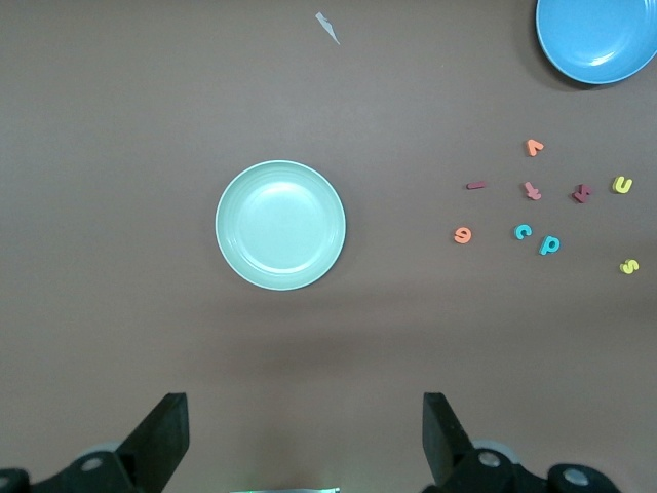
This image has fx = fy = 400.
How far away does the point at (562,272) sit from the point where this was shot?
64.8 cm
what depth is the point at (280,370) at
66.2 cm
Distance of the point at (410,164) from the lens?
61.9 cm
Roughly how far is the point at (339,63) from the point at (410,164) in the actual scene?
18.6 cm
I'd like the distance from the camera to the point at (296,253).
62.6 cm
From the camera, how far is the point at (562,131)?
61.6 cm
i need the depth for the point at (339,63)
59.5 cm
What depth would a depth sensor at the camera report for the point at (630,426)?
68.8 cm
